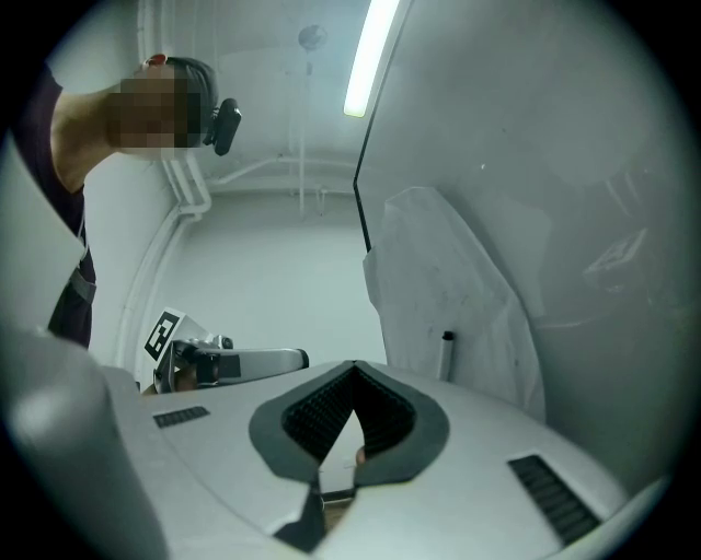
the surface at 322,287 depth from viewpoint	165.2 cm
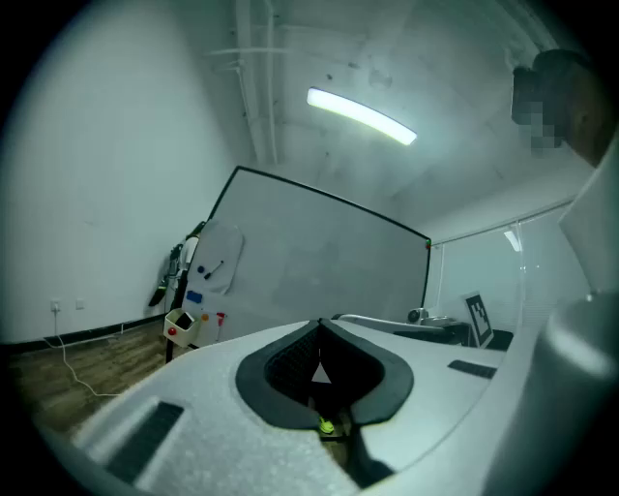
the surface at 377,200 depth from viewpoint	304.4 cm
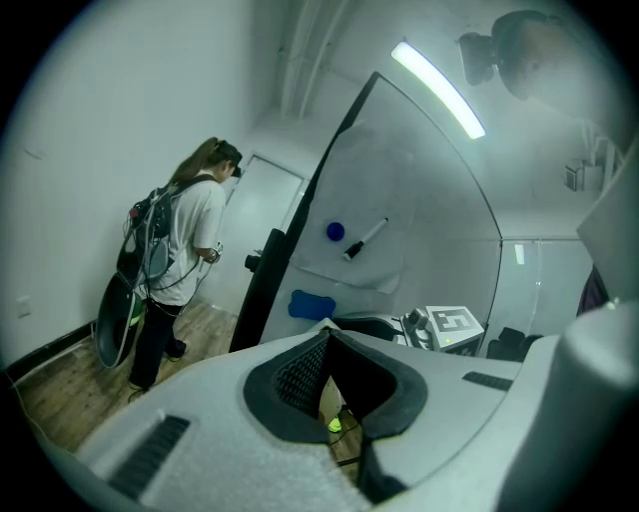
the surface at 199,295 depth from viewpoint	189.0 cm
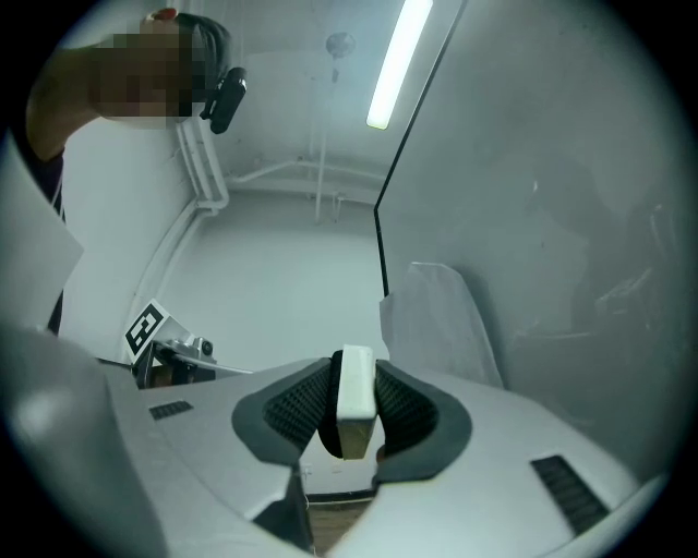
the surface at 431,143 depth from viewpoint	20.9 cm
